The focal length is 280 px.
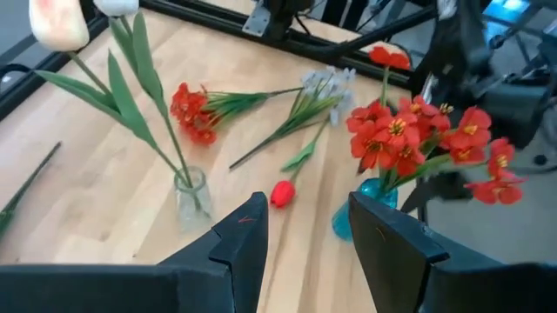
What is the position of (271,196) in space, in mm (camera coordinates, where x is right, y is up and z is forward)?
(-16, -61, 462)

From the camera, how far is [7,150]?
43.4 centimetres

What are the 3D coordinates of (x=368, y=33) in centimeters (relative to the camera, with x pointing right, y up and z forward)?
(19.9, 28.7, 63.7)

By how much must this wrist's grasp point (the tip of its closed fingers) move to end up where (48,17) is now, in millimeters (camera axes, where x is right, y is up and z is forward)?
(-174, 119, 87)

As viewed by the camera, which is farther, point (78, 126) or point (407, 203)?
point (78, 126)

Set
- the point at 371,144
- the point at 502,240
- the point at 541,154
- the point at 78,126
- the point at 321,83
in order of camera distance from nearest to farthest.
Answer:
1. the point at 371,144
2. the point at 78,126
3. the point at 321,83
4. the point at 502,240
5. the point at 541,154

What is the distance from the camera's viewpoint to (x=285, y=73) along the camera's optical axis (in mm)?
656

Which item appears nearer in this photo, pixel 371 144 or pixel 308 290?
pixel 371 144

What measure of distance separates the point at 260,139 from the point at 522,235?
1744 millimetres

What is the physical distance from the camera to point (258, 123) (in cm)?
55.9

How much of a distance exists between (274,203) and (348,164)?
0.567ft

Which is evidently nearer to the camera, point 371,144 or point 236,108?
point 371,144

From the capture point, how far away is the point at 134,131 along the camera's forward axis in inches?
11.01

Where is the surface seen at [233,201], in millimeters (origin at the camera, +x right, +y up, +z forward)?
(-77, -68, 462)

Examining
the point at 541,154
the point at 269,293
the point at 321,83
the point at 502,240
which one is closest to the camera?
the point at 269,293

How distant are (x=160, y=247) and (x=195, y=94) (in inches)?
10.24

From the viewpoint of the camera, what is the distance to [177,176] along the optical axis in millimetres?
343

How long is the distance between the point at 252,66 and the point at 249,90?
0.081m

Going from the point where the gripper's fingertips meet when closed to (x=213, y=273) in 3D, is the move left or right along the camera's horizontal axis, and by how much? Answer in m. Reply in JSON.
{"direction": "left", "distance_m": 0.022}

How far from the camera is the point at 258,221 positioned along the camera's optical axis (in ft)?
0.268

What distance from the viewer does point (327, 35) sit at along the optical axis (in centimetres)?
76.2

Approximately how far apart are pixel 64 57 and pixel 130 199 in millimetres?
342

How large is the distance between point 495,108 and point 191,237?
0.459 meters

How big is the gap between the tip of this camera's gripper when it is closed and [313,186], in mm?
399

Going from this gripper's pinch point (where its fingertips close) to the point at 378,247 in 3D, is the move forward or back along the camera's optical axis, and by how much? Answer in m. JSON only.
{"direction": "back", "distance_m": 0.030}

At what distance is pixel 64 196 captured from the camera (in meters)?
0.414

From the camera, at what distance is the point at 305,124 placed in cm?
58.1
